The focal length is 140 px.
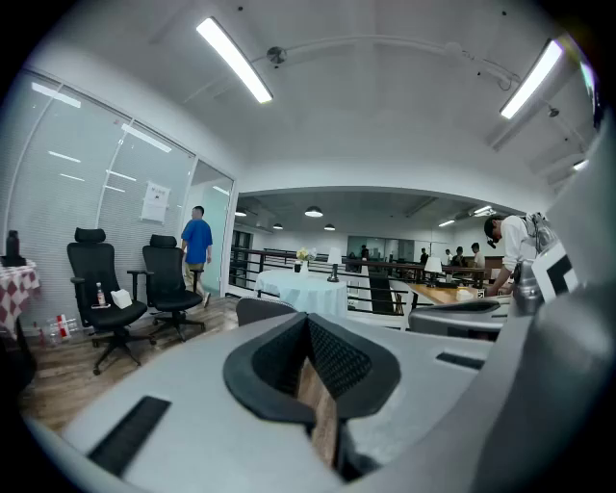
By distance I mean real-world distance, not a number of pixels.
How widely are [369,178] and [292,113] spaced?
192.5 centimetres

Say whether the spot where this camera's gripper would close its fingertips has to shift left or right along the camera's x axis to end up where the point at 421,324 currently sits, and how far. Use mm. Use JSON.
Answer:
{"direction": "right", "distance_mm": 96}

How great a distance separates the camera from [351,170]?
217.8 cm

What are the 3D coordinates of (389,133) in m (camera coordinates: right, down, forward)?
(1.468, -1.979, 2.018)

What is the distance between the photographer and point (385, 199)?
4.681 metres

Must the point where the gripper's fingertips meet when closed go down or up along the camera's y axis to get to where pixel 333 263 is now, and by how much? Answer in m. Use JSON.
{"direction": "down", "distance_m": 0.159}

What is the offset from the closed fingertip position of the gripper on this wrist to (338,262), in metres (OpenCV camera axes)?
(0.334, 0.147, 1.450)

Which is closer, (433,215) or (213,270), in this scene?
(213,270)

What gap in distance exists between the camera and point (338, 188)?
2.306 meters

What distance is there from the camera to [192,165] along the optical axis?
66.81 inches

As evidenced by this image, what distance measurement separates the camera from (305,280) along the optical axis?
1.494 meters

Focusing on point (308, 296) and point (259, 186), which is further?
point (259, 186)

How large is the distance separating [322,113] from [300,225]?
11.814 feet

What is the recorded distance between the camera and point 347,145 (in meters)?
2.230

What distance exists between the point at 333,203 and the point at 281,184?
2.942 meters

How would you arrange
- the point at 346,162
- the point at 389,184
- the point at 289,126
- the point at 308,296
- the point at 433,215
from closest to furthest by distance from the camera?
the point at 308,296 < the point at 389,184 < the point at 346,162 < the point at 289,126 < the point at 433,215

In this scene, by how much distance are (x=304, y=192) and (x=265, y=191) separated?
2.505 feet

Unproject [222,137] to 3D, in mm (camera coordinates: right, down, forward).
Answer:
(-1532, -1952, 2079)

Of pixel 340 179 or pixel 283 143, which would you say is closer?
pixel 340 179

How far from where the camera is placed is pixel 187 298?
1.222 metres

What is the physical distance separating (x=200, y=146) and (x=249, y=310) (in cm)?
257.9

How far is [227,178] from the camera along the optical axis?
2492 mm

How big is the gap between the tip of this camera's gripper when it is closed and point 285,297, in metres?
1.128

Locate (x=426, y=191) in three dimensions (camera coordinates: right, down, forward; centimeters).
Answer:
(189.4, -83.9, 184.4)

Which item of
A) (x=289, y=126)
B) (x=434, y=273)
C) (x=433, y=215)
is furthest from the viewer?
(x=433, y=215)

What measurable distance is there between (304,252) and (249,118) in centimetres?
294.2

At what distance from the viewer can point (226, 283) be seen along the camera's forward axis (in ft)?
8.637
